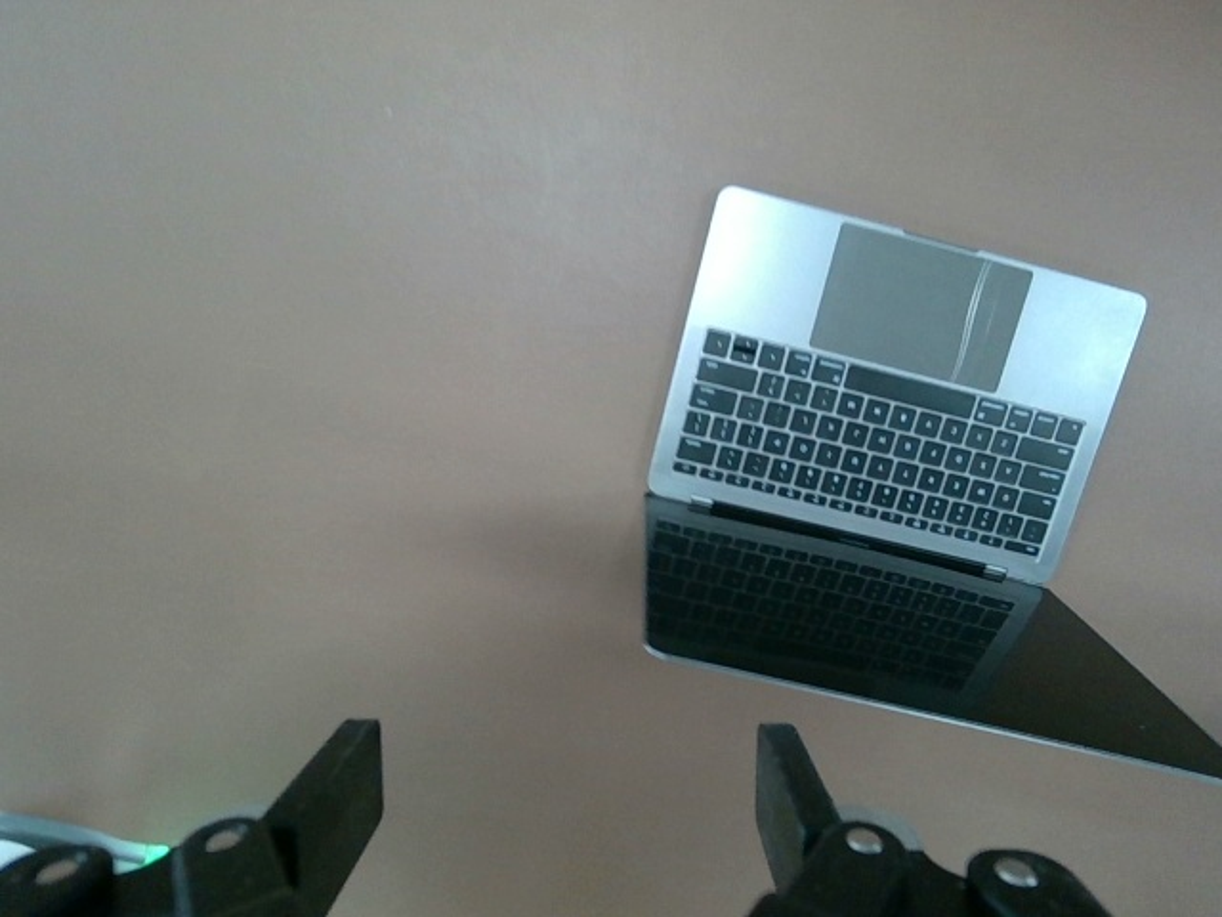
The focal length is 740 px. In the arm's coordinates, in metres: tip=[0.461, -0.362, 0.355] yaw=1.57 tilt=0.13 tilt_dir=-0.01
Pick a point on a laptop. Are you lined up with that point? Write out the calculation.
Laptop: pixel (900, 411)
Where the gripper would land: (602, 446)
Gap right in the picture: about 0.205 m
Gap up in the picture: about 0.022 m
Picture right, in the arm's axes = (cos(yaw), sin(yaw)) = (cos(1.57), sin(1.57)) = (0.001, 1.000)
Picture up, in the arm's axes = (-sin(yaw), cos(yaw)) = (-1.000, 0.001)
Move = gap right * picture right + gap up * picture up = 0.205 * (0.001, 1.000) + 0.022 * (-1.000, 0.001) = (-0.022, 0.205) m
Target = tip + move = (0.461, -0.362) + (-0.022, 0.205) = (0.439, -0.157) m
Distance to move = sqrt((-0.022)^2 + 0.205^2) = 0.206 m
Lined up (within 0.02 m)? 0.206 >= 0.02, so no
